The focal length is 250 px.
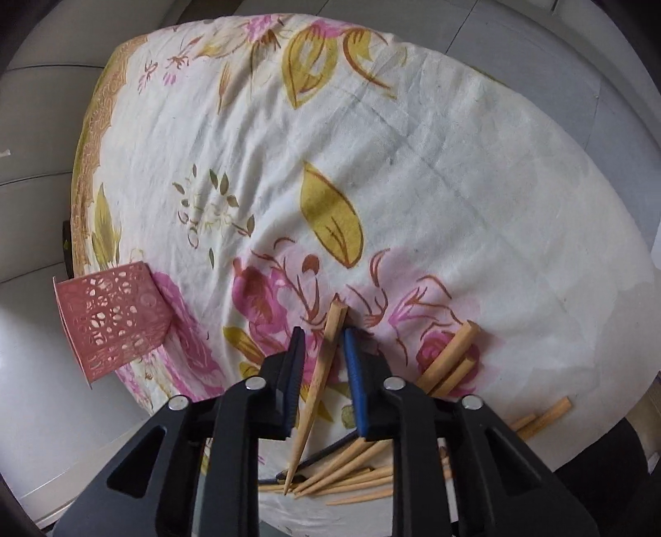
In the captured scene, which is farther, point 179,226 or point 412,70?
point 179,226

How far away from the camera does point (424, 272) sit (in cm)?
10.2

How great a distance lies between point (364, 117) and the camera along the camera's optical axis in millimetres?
95

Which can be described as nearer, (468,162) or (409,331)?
(468,162)

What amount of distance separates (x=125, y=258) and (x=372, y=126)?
285mm

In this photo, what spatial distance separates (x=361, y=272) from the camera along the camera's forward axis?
0.375ft

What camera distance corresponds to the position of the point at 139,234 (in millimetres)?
198

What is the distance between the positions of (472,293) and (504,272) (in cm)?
1.7

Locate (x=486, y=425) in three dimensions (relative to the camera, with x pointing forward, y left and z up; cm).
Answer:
(5.4, -4.8, -4.5)

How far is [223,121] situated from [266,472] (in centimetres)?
32.2

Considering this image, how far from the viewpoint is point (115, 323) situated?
5.87 inches

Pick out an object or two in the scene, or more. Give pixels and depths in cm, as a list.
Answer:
- basket [112,322]: 14.7 cm
- cloth [413,165]: 9.2 cm

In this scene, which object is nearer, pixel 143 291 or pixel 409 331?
pixel 409 331

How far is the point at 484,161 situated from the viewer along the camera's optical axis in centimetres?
7.9

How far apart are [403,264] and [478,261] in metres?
0.032

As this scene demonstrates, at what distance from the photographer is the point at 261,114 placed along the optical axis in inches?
4.51

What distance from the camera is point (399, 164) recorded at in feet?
0.310

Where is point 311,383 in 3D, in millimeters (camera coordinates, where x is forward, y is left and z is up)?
(143, 9, -66)
